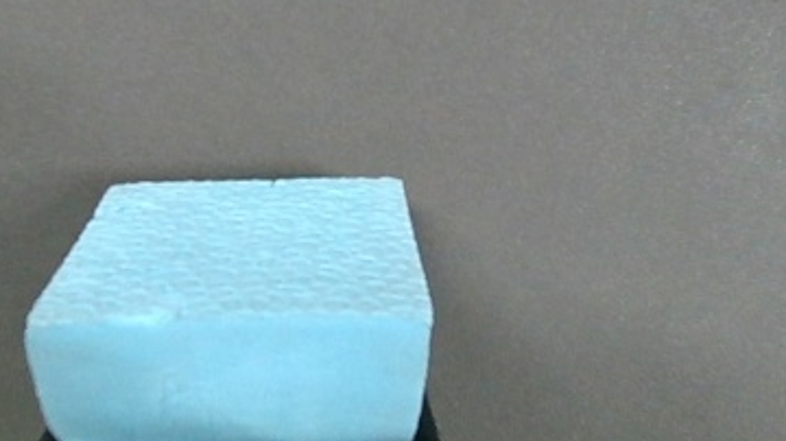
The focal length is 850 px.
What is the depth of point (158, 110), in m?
0.19
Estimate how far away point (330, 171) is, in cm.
19.3
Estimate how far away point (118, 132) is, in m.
0.19
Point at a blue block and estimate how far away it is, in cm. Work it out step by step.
Position in the image: (228, 332)
Edges: (44, 411), (418, 411)
Span in the image = 418 - 44 = 374 px
True span ≈ 5.5 cm
Depth = focal length · true span / span in the image = 850 · 5.5 / 374 = 12.5 cm
